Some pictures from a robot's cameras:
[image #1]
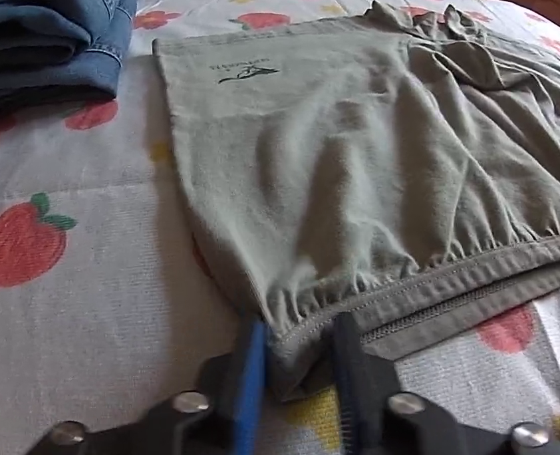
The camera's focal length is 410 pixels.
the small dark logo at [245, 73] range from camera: 25.6 cm
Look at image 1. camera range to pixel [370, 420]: 7.4 cm
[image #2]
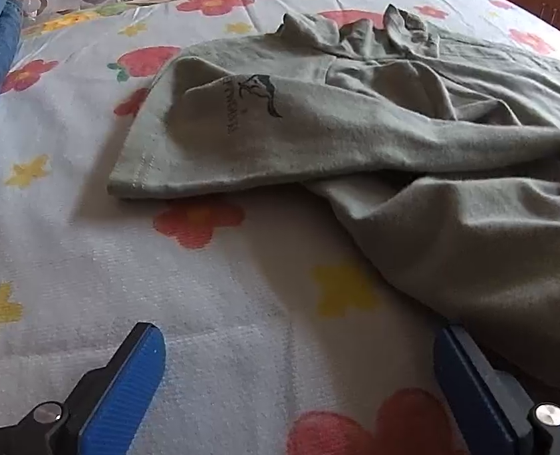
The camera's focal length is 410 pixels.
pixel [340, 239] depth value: 15.7 cm
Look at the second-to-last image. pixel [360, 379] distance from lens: 8.7 cm
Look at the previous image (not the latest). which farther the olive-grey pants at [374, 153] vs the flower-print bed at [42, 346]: the olive-grey pants
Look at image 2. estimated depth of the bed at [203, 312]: 13.3 cm
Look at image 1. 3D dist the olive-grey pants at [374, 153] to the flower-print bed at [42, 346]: 16.9 cm
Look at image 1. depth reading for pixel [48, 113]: 22.8 cm
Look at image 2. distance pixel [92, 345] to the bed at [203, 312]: 4.0 cm
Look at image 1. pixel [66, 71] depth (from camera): 21.1 cm
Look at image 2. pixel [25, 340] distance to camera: 12.4 cm
